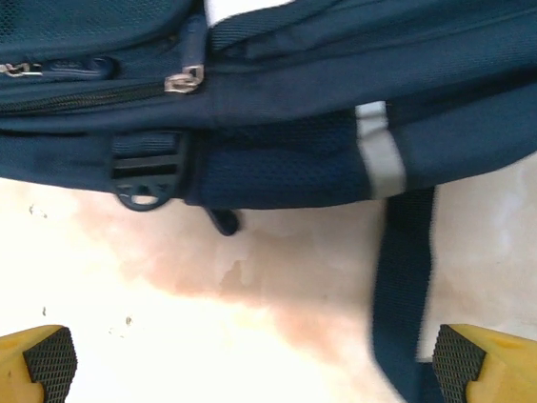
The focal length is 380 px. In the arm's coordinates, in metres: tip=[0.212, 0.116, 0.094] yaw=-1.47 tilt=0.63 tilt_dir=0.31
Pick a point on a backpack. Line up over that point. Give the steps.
Backpack: pixel (282, 84)
Where the gripper would land: (281, 306)
Gap right in the image ≈ 0.005 m
Gap up in the image ≈ 0.092 m
Image right, in the arm's axes = (cos(yaw), sin(yaw)) = (cos(-1.47), sin(-1.47)) = (0.101, -0.995)
Image up, in the arm's axes = (-sin(yaw), cos(yaw)) = (0.995, 0.101)
Move = gap right * image right + gap up * image up = 0.005 * (0.101, -0.995) + 0.092 * (0.995, 0.101) = (0.092, 0.004) m
New position = tip + move = (0.212, 0.116) + (0.092, 0.004) = (0.304, 0.120) m
Length of the move = sqrt(0.092^2 + 0.004^2) = 0.092 m
Lined up to begin with (within 0.02 m)? 0.092 >= 0.02, so no
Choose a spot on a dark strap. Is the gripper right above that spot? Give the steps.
Dark strap: pixel (401, 293)
Where the gripper would land: (281, 306)
Gap right in the image ≈ 0.056 m
Gap up in the image ≈ 0.005 m
Image right, in the arm's axes = (cos(yaw), sin(yaw)) = (cos(-1.47), sin(-1.47)) = (0.101, -0.995)
Image up, in the arm's axes = (-sin(yaw), cos(yaw)) = (0.995, 0.101)
Move = gap right * image right + gap up * image up = 0.056 * (0.101, -0.995) + 0.005 * (0.995, 0.101) = (0.011, -0.055) m
New position = tip + move = (0.212, 0.116) + (0.011, -0.055) = (0.223, 0.061) m
Length of the move = sqrt(0.011^2 + (-0.055)^2) = 0.056 m
Lined up (within 0.02 m)? 0.056 >= 0.02, so no
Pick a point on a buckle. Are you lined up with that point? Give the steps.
Buckle: pixel (144, 174)
Where the gripper would land: (281, 306)
Gap right in the image ≈ -0.056 m
Gap up in the image ≈ 0.059 m
Image right, in the arm's axes = (cos(yaw), sin(yaw)) = (cos(-1.47), sin(-1.47)) = (0.101, -0.995)
Image up, in the arm's axes = (-sin(yaw), cos(yaw)) = (0.995, 0.101)
Move = gap right * image right + gap up * image up = -0.056 * (0.101, -0.995) + 0.059 * (0.995, 0.101) = (0.053, 0.062) m
New position = tip + move = (0.212, 0.116) + (0.053, 0.062) = (0.265, 0.178) m
Length of the move = sqrt(0.053^2 + 0.062^2) = 0.082 m
Lined up (within 0.02 m)? 0.082 >= 0.02, so no
